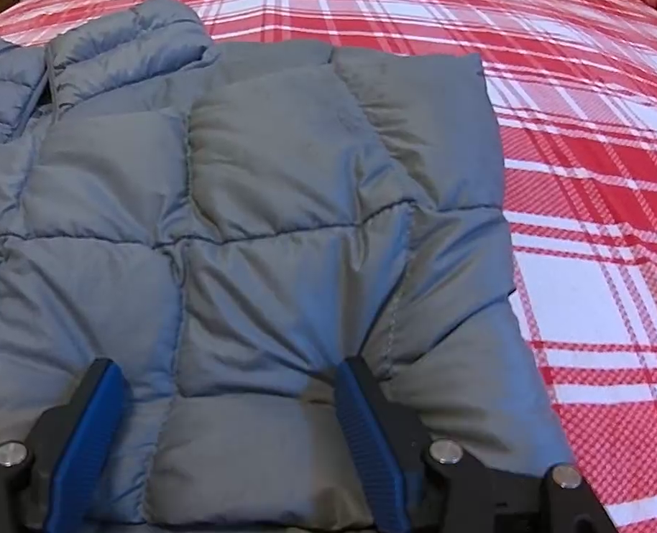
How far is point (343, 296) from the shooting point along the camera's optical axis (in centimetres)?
11.6

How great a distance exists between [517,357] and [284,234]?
0.07 metres

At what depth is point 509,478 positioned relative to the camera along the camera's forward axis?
0.07 metres

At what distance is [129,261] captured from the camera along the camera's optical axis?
0.395 feet

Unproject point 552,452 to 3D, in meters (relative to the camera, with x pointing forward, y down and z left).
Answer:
(0.086, 0.042, -0.054)

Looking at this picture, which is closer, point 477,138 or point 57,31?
point 477,138

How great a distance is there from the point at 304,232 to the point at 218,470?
0.226 feet

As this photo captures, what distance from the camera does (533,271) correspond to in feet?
0.51

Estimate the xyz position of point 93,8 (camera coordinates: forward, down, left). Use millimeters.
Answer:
(422, -327, 275)

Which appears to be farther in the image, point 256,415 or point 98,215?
point 98,215

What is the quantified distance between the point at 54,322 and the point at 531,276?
0.530ft

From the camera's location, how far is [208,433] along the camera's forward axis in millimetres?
98

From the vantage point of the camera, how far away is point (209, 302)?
0.11m

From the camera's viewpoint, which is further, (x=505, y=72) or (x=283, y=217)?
(x=505, y=72)

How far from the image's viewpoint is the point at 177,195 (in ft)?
0.46

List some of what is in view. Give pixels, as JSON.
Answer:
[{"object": "wide bed", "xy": [632, 196]}]

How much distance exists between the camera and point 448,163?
14.1cm

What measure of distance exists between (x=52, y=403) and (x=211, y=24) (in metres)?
0.34
